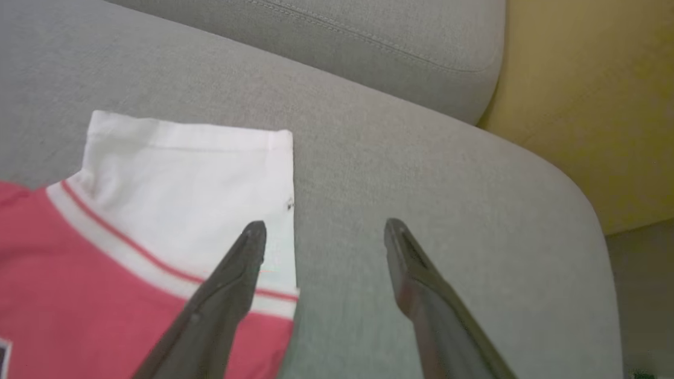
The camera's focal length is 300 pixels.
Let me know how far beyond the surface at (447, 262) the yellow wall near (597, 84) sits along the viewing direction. Seen from the camera, the yellow wall near (597, 84) lies further off than the surface at (447, 262) by about 4 inches.
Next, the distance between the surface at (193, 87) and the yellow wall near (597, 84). The surface at (193, 87) and the yellow wall near (597, 84) are 16 inches apart.
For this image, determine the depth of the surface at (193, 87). From where the picture was taken, the surface at (193, 87) is about 9 inches away.
